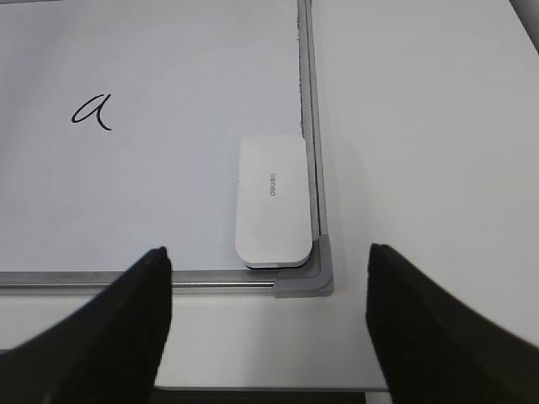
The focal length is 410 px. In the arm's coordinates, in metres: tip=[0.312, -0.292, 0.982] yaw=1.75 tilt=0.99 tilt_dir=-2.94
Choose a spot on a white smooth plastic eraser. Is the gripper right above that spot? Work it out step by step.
White smooth plastic eraser: at (274, 236)
Spot straight below the gripper: (274, 377)
Gap right in the picture: about 0.001 m
Gap up in the picture: about 0.097 m
Picture right, in the arm's axes = (cos(yaw), sin(yaw)) = (cos(1.75), sin(1.75)) = (-0.178, 0.984)
Picture up, in the arm's axes = (-sin(yaw), cos(yaw)) = (-0.984, -0.178)
Move = gap right * picture right + gap up * picture up = 0.001 * (-0.178, 0.984) + 0.097 * (-0.984, -0.178) = (-0.096, -0.016) m
New position = tip + move = (0.312, -0.292) + (-0.096, -0.016) = (0.216, -0.308) m
Length of the move = sqrt((-0.096)^2 + (-0.016)^2) = 0.097 m
Lined up (within 0.02 m)? 0.097 >= 0.02, so no
